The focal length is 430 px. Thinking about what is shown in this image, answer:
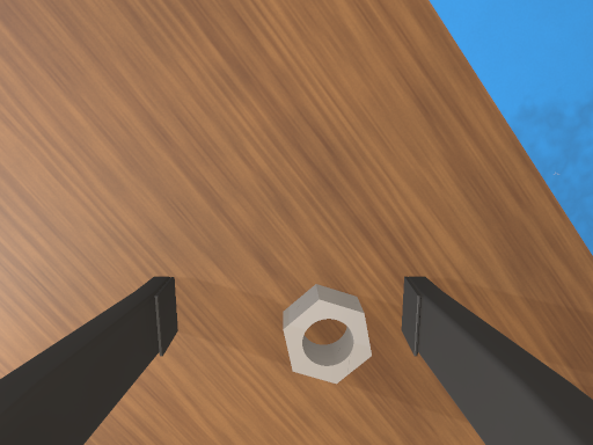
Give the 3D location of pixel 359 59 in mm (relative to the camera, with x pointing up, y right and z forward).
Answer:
(61, 24, 162)

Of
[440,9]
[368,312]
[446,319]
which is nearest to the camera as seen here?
[446,319]

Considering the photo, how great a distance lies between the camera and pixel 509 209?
17.6 cm

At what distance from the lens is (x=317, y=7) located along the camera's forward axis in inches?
6.19

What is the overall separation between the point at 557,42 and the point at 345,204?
0.10 m

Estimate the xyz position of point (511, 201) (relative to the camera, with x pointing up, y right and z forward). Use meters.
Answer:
(0.009, 0.088, 0.175)

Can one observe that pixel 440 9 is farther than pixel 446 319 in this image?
Yes

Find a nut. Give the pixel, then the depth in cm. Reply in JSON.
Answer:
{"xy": [332, 354], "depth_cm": 17.8}

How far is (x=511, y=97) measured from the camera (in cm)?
16.6

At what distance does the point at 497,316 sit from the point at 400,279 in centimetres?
4.7

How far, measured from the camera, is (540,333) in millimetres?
188

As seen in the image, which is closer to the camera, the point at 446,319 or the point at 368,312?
the point at 446,319

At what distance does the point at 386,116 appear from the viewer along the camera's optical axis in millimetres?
166

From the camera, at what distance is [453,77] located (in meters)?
0.16

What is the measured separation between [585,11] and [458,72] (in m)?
0.05

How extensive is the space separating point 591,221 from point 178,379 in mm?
188

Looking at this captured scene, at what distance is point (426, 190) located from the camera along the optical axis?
173mm

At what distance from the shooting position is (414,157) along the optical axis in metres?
0.17
